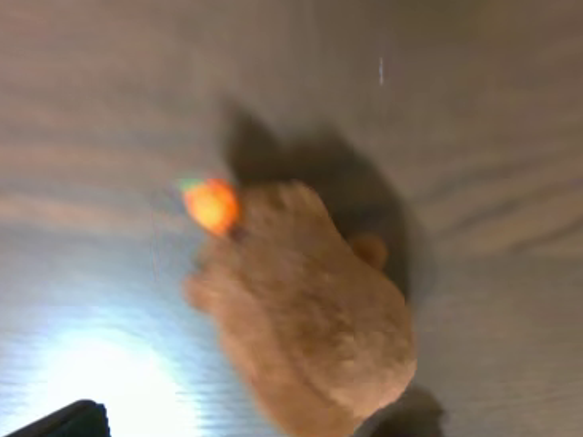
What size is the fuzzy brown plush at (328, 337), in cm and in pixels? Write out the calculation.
Real span: about 10.3 cm
Edge pixels: (241, 203), (376, 410)
Apparent span = sqrt((376 - 241)^2 + (410 - 203)^2) = 247 px
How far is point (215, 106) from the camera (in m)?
0.250
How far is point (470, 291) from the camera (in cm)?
28.6
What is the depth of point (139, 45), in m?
0.240
